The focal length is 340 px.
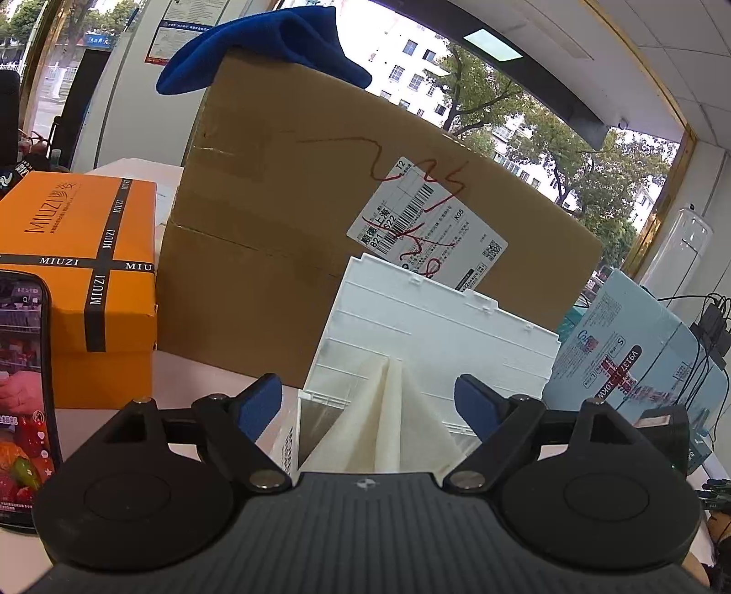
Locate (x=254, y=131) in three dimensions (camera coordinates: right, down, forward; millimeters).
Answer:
(-79, -117, 211)

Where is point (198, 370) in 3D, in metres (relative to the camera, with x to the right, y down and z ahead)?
(-0.167, 0.072, 0.308)

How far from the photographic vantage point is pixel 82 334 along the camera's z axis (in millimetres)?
165

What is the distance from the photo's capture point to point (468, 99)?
3.317m

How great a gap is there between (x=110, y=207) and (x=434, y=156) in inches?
12.56

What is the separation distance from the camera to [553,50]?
2337 millimetres

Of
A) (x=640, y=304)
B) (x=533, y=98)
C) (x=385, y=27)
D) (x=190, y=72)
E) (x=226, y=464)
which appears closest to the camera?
(x=226, y=464)

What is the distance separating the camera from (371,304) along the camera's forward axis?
223mm

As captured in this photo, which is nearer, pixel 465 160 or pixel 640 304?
pixel 465 160

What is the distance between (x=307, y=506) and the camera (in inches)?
2.09

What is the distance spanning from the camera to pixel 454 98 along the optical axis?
10.877 feet

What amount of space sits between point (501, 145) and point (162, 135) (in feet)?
11.783

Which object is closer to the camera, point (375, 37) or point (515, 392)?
point (515, 392)

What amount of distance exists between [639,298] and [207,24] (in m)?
1.639

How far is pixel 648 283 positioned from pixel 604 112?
2428mm

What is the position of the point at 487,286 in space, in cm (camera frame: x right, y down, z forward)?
(11.3, -1.2, 30.7)

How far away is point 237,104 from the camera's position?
199 millimetres

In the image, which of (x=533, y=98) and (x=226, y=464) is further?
(x=533, y=98)

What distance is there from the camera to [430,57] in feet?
9.833

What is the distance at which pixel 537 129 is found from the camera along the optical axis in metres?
3.348

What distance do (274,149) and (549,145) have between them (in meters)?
4.272

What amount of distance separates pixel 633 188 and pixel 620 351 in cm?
375.1

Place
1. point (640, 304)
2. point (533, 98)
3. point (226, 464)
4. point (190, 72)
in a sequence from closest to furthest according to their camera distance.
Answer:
point (226, 464) < point (190, 72) < point (640, 304) < point (533, 98)
